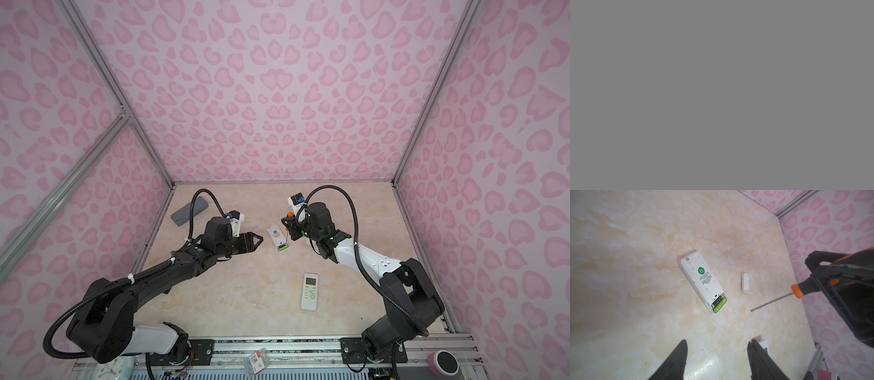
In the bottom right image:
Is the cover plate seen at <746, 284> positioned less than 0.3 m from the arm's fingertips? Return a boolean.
True
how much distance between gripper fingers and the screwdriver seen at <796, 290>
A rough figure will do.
0.12 m.
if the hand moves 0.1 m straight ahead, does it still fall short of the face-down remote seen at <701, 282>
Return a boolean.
True
